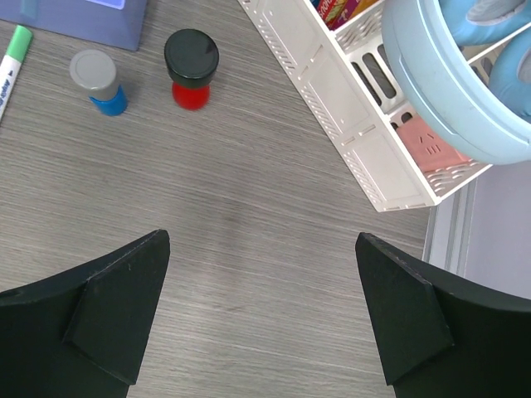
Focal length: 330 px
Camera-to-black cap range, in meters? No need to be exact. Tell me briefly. Roughly 0.25 m from the viewpoint.
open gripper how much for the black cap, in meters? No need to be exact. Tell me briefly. Just about 0.04 m.
